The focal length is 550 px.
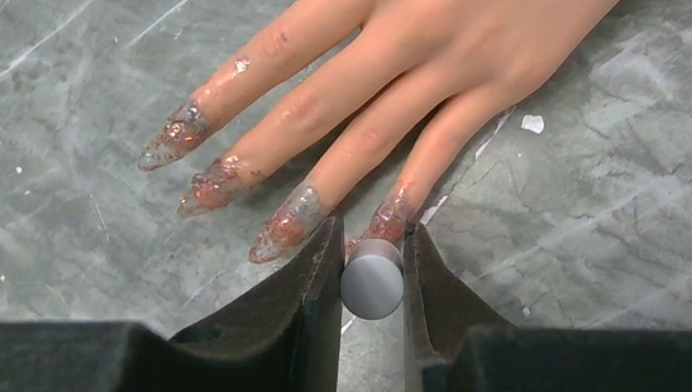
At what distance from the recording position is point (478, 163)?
180 millimetres

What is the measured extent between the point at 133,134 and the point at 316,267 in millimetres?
146

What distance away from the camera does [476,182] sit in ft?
0.589

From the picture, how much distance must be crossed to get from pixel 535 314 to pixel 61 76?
21.1cm

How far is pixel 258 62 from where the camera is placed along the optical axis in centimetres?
16.8

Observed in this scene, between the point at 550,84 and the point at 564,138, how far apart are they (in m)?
0.019

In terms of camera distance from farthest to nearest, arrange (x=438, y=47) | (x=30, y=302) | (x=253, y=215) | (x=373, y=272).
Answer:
(x=30, y=302) → (x=253, y=215) → (x=438, y=47) → (x=373, y=272)

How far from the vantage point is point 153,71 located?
0.738 ft

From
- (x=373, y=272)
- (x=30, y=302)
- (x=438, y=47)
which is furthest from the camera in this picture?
(x=30, y=302)

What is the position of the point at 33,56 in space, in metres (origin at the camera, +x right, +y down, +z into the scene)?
(-0.134, -0.061, 0.246)

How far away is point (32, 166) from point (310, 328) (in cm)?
20.0

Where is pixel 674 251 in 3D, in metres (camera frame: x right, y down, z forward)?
(0.100, 0.017, 0.158)

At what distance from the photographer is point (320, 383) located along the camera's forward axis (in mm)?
100

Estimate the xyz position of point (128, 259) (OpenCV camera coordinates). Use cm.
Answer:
(-8.3, 2.4, 22.1)

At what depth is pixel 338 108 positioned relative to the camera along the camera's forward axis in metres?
0.170

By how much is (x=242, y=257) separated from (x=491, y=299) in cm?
9.0

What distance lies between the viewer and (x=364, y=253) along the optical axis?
128 millimetres

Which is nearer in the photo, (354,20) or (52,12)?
(354,20)

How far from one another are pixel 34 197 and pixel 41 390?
9.14 inches

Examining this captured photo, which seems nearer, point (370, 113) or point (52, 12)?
point (370, 113)

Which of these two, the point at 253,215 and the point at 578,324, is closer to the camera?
the point at 578,324

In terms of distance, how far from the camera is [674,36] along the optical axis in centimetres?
16.3

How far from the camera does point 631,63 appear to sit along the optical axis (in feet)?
0.547
